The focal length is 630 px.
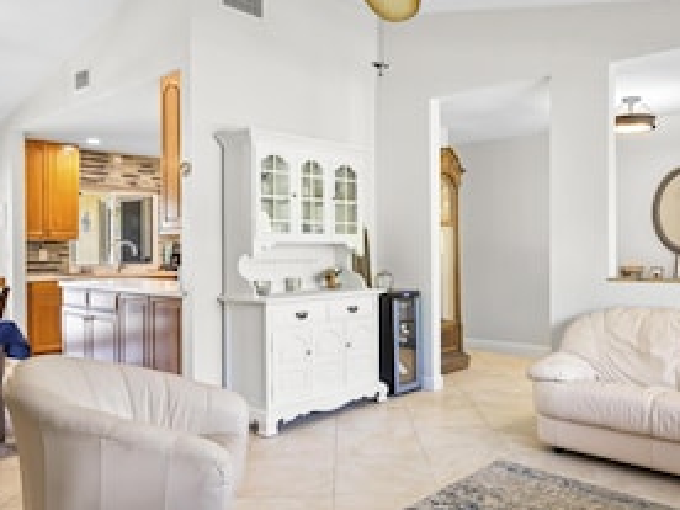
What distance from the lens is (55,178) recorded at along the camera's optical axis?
22.3ft

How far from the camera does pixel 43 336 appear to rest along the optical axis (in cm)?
679

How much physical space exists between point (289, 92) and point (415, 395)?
2.48 m

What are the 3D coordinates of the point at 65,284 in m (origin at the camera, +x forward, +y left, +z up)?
(5.59, 2.29, -0.25)

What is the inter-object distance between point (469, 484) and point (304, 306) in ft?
5.25

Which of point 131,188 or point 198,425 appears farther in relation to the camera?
point 131,188

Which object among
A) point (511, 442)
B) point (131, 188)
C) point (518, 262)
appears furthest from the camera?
point (131, 188)

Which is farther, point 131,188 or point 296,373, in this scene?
point 131,188

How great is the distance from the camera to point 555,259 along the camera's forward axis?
4203 mm

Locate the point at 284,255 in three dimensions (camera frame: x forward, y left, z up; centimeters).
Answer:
(468, 38, 0)

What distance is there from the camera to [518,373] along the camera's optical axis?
5.61m

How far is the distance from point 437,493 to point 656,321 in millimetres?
1691

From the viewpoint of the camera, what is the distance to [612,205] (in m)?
4.03

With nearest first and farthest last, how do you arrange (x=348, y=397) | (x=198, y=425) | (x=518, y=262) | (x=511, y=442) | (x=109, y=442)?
(x=109, y=442) → (x=198, y=425) → (x=511, y=442) → (x=348, y=397) → (x=518, y=262)

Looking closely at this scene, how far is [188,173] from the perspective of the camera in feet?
13.5

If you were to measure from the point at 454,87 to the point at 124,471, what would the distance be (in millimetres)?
3710

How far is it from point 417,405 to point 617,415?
1694mm

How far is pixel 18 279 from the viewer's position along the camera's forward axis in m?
6.50

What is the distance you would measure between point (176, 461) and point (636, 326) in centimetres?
276

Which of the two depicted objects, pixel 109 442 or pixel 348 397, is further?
pixel 348 397

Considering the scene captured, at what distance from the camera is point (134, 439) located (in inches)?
81.2

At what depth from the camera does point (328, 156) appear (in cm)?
470

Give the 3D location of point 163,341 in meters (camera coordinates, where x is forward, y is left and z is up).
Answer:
(4.40, 1.16, -0.58)
